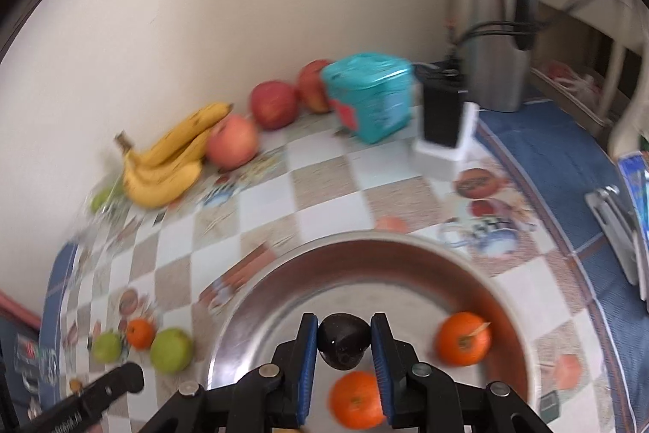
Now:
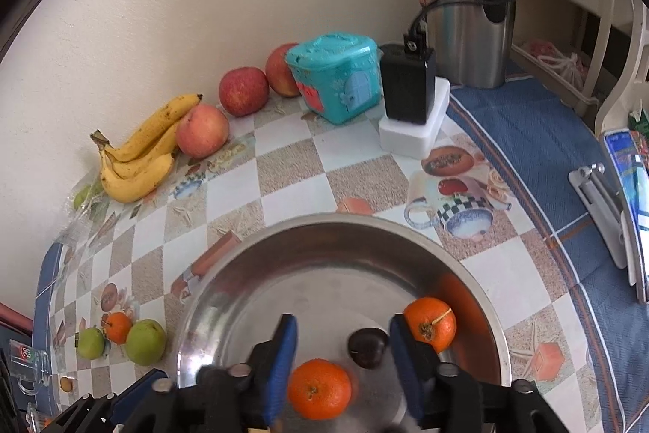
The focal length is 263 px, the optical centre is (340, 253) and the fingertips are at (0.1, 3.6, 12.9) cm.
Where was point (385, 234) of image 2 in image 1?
[421, 252]
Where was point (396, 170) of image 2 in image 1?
[429, 191]
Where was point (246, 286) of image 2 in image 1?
[283, 299]
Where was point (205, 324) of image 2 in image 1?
[239, 336]
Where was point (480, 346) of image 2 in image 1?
[510, 357]
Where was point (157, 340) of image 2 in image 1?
[185, 349]
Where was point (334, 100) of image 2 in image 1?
[368, 120]
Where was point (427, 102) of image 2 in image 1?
[459, 126]
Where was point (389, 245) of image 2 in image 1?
[425, 262]
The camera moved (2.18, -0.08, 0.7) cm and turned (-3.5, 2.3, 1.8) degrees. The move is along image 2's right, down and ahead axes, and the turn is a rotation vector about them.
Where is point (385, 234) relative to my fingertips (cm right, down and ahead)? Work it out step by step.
In image 1: (421, 252)
Lens distortion: too large to triangulate
Estimated depth ≈ 17.3 cm
Right of the camera = (x − centre x) × depth / focal length = (385 − 340) × 17.3 / 263 = 3.0 cm
Down from the camera = (y − centre y) × depth / focal length = (234 − 253) × 17.3 / 263 = -1.2 cm
Offset = (right, down, depth) − fingertips = (3.0, -1.2, 17.3) − (0.1, 3.6, 12.9) = (2.9, -4.8, 4.4) cm
Between the fingers? no
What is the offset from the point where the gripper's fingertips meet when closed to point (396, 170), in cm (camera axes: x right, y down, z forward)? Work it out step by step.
In image 1: (429, 191)
Lens distortion: too large to triangulate
Estimated depth ≈ 22.8 cm
Right of the camera ≈ 5.1 cm
Down from the camera ≈ -7.6 cm
Offset = (right, down, depth) − fingertips = (5.1, -7.6, 22.8) − (0.1, 3.6, 12.9) = (5.0, -11.2, 9.9) cm
Between the fingers? no
